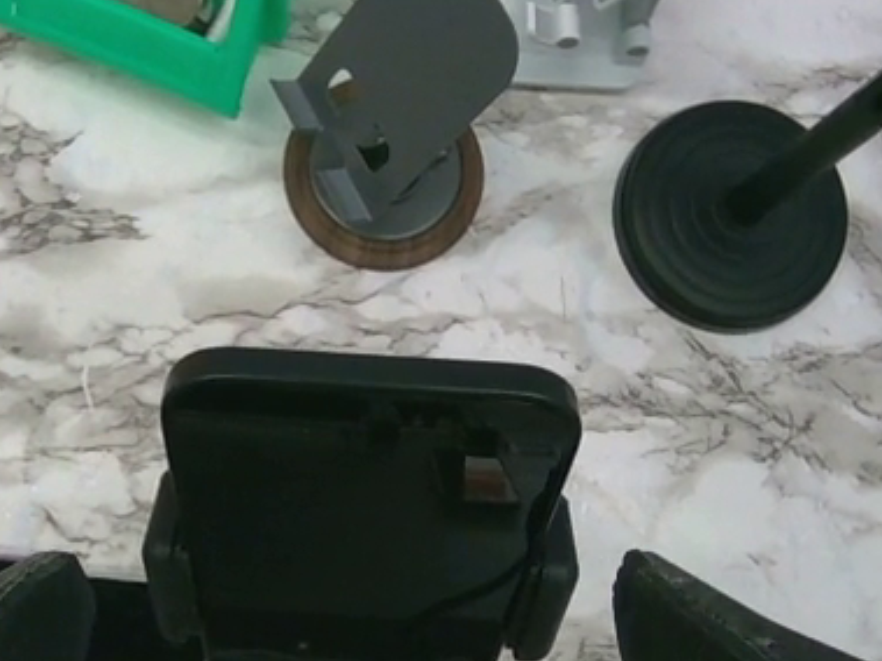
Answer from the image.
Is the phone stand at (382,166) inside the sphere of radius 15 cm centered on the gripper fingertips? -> No
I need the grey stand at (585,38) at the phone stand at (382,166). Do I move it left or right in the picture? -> Left
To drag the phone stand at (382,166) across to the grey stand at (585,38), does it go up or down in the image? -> Up
